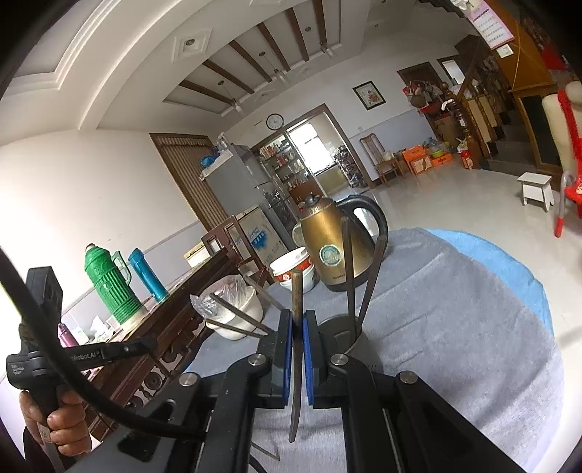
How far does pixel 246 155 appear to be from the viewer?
10.001 ft

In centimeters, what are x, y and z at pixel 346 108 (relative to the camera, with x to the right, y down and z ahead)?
(103.1, -297.2, 367.1)

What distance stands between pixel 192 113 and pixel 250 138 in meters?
1.67

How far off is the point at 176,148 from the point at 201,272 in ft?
8.99

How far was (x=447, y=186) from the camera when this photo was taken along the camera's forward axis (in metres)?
2.19

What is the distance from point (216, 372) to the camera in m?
0.50

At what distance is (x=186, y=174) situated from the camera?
8.618 ft

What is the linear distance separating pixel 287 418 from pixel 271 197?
3135 millimetres

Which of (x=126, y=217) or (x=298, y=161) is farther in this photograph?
(x=298, y=161)

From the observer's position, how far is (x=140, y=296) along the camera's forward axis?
1426 mm

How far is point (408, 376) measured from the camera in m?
0.07

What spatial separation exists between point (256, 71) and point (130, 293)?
11.727 ft

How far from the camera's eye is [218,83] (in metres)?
2.37

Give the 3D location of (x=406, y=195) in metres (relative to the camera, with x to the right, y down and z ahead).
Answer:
(1.529, -0.832, 2.696)

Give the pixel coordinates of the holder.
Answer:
(335,337)

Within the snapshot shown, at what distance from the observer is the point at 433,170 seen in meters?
2.99

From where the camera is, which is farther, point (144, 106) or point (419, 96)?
point (419, 96)
